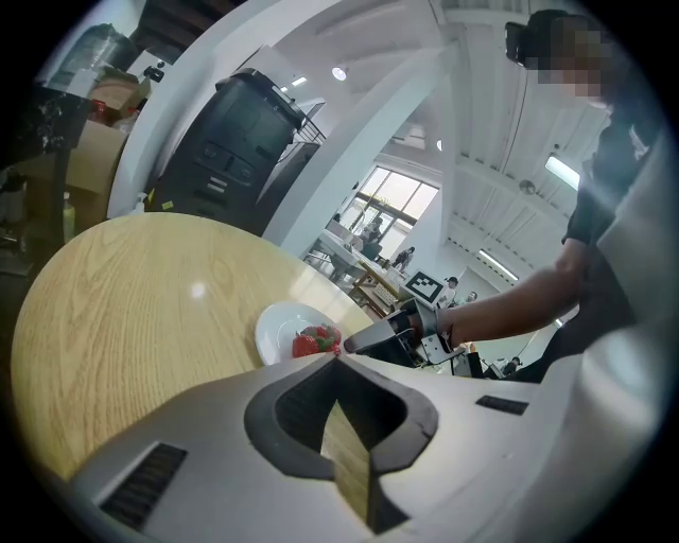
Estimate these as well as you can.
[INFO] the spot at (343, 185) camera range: 31.2 in
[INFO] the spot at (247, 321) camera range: 6.6 in
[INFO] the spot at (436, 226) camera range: 170.6 in
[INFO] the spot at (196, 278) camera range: 6.3 in
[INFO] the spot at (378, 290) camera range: 37.1 in
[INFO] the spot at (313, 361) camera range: 3.4 in
